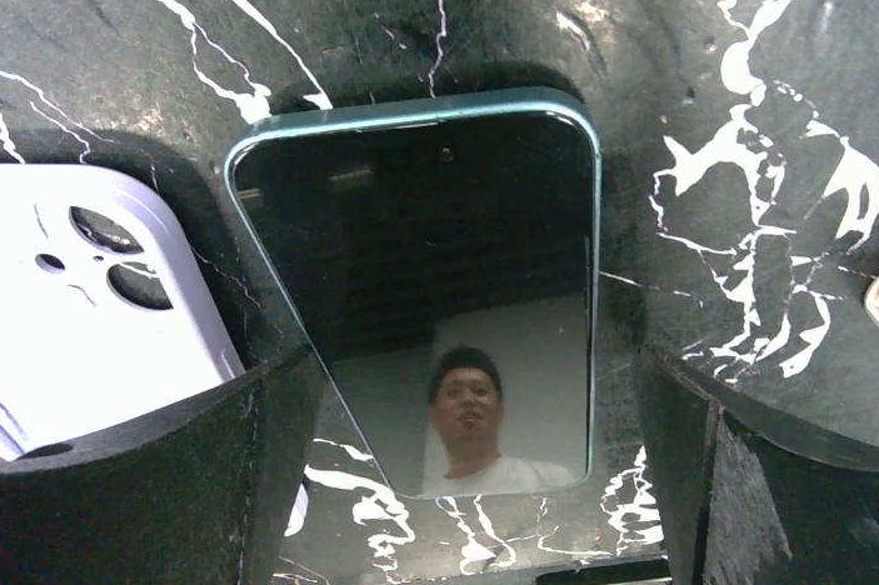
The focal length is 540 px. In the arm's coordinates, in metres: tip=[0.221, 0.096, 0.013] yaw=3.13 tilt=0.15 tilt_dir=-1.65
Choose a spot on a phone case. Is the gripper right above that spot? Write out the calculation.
Phone case: at (90, 359)
Where the gripper would land: (477, 354)
Error right in the image ~ -0.105 m
Error up in the image ~ 0.001 m
Image right, in the arm's axes = (cos(yaw), sin(yaw)) = (cos(3.13), sin(3.13)) = (-1.000, 0.012)
Image up, in the arm's axes = (-sin(yaw), cos(yaw)) = (-0.012, -1.000)
Move = error right * image right + error up * image up = -0.105 * (-1.000, 0.012) + 0.001 * (-0.012, -1.000) = (0.105, -0.002) m
Target = tip + move = (0.221, 0.096) + (0.105, -0.002) = (0.326, 0.094) m
Distance to move = sqrt(0.105**2 + (-0.002)**2) = 0.105 m
Lined up (within 0.02 m)? 0.105 >= 0.02, so no
